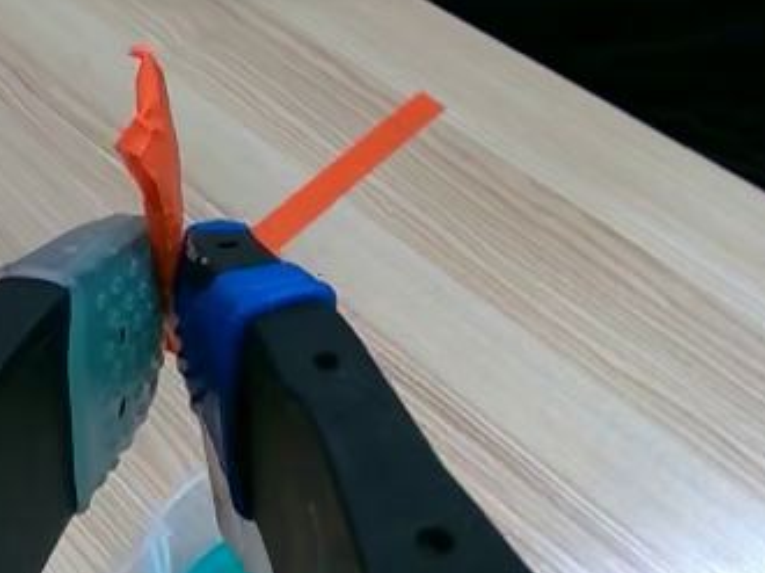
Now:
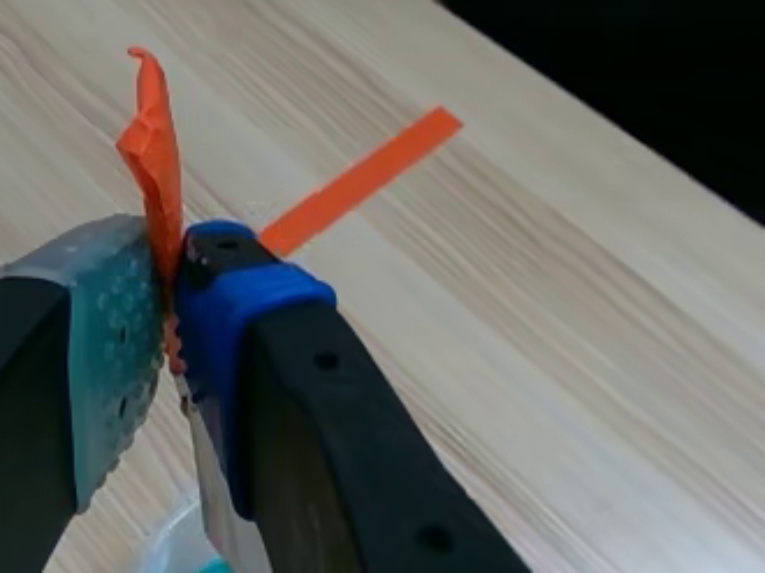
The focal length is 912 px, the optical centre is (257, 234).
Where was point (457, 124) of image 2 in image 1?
[439, 107]
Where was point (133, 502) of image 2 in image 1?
[143, 487]
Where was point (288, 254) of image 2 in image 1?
[282, 246]
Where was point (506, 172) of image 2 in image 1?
[488, 150]
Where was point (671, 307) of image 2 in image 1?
[656, 266]
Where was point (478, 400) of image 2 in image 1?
[472, 369]
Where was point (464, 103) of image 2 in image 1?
[445, 87]
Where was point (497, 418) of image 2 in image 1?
[491, 386]
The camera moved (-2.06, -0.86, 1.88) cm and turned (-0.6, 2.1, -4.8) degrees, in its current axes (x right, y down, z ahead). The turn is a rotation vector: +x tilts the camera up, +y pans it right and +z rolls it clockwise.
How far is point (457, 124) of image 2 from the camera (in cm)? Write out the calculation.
Match in image 1: (439, 107)
Lens distortion: small
Without the rotation = (439, 107) rotated by (0.6, -2.1, 4.8) degrees = (415, 112)
Parallax in x = 415 − 457 = -42 px
Pixels from centre = 415 − 257 = 158 px
Depth = (focal length × move right − pixels from centre × move ahead) ÷ parallax = (912 × (-2.06) − 158 × 1.88) ÷ (-42) = (-1878.72 − 297.04) ÷ (-42) = -2175.76 ÷ (-42) = 51.8 cm
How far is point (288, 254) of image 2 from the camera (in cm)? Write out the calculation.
Match in image 1: (282, 246)
Lens distortion: small
Without the rotation = (282, 246) rotated by (0.6, -2.1, 4.8) degrees = (248, 237)
Parallax in x = 248 − 288 = -40 px
Pixels from centre = 248 − 257 = -9 px
Depth = (focal length × move right − pixels from centre × move ahead) ÷ parallax = (912 × (-2.06) − (-9) × 1.88) ÷ (-40) = (-1878.72 − (-16.92)) ÷ (-40) = -1861.8 ÷ (-40) = 46.5 cm
